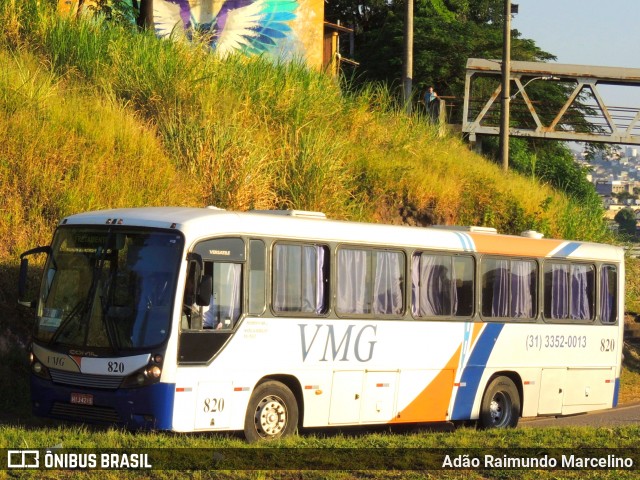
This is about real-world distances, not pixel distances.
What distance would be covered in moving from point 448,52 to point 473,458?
126 ft

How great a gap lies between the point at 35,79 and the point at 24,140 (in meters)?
2.77

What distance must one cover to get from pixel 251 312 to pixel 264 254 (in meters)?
0.72

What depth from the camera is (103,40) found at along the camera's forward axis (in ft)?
78.4

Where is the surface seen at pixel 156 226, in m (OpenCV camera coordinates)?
(-1.79, -0.15, 13.13)

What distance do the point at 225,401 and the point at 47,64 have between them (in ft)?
39.4

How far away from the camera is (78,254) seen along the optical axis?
13.5m

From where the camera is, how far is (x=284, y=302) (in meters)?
14.0

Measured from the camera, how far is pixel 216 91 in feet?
78.8

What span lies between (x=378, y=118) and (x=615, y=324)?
424 inches

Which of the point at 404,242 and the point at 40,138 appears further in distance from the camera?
the point at 40,138

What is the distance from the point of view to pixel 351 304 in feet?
49.2

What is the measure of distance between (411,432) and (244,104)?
9.51 m

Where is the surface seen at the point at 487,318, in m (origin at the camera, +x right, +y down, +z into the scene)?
(2.40, 1.12, 17.19)

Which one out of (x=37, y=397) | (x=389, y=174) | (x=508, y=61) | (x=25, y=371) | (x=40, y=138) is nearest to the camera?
(x=37, y=397)

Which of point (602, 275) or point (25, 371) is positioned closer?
point (25, 371)

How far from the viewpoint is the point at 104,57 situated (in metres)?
23.5

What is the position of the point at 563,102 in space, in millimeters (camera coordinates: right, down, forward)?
(9939, -5612, 49031)

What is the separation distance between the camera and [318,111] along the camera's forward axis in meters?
26.3

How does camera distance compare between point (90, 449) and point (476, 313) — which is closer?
point (90, 449)

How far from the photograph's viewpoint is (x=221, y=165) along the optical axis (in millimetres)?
22078

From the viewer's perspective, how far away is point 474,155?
33250 millimetres

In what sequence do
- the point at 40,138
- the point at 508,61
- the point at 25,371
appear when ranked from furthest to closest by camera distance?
the point at 508,61 > the point at 40,138 > the point at 25,371
